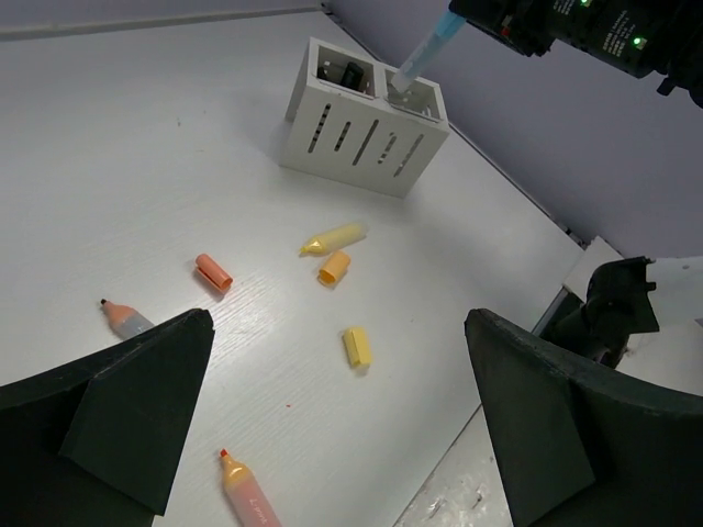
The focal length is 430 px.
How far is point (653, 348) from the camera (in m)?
0.65
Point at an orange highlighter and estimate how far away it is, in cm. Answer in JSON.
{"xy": [253, 507], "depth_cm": 33.3}
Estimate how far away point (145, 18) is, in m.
0.64
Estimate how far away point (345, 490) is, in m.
0.38
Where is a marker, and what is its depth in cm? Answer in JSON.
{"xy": [127, 323], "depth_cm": 37.5}
